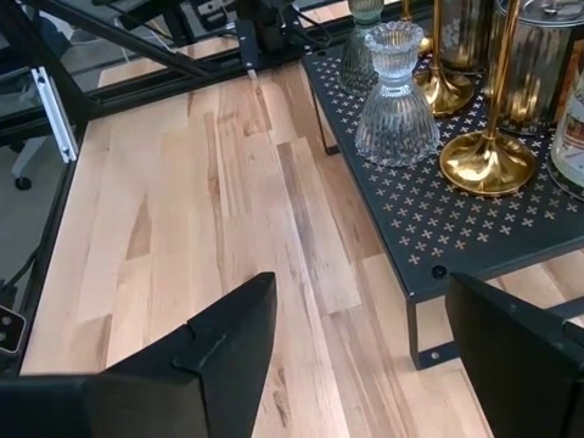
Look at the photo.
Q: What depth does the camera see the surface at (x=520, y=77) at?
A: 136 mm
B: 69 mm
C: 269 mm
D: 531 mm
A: C: 269 mm
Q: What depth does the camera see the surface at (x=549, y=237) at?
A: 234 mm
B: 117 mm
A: A: 234 mm
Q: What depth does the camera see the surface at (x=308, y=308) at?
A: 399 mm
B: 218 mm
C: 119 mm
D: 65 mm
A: A: 399 mm
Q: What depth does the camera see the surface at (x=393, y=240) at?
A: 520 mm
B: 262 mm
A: B: 262 mm
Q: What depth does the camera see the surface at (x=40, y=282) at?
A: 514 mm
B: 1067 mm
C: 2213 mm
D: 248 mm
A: A: 514 mm
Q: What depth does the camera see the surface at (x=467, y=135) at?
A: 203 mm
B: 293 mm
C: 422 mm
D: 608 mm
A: B: 293 mm
